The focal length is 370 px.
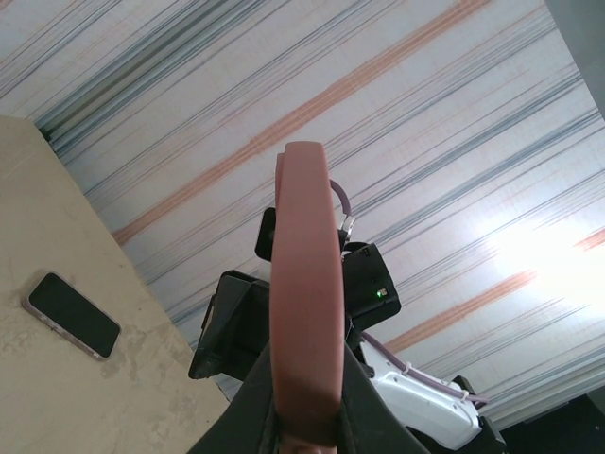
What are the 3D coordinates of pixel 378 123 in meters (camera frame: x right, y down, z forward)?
(0.159, -0.201, 0.731)

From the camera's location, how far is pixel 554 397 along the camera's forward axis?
80.4 centimetres

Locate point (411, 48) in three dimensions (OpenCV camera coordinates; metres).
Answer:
(0.217, -0.337, 0.702)

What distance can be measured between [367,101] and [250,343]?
601 mm

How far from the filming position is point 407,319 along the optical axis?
80.0 cm

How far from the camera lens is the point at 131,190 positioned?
31.03 inches

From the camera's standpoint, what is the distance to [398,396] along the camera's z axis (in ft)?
1.297

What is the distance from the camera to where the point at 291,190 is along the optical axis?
81 mm

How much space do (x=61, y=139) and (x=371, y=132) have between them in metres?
0.642

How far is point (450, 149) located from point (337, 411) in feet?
2.469

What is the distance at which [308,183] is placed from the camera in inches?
3.30

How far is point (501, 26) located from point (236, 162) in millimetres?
569

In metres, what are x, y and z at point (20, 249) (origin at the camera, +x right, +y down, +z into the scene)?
(-0.408, 0.036, 0.534)

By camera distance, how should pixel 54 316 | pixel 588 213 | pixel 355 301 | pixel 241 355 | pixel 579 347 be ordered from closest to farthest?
1. pixel 241 355
2. pixel 355 301
3. pixel 54 316
4. pixel 588 213
5. pixel 579 347

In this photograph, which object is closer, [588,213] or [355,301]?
[355,301]

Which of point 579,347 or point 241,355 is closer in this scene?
point 241,355

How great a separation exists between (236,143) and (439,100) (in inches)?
16.15

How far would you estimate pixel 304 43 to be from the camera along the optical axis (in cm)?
71.2

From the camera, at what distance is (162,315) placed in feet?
2.439

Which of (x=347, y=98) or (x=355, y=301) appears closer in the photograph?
(x=355, y=301)

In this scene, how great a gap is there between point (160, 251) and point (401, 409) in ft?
1.971

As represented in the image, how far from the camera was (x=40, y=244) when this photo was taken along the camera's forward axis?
1.867ft

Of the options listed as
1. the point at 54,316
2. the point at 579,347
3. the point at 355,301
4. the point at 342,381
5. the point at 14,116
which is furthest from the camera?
the point at 579,347
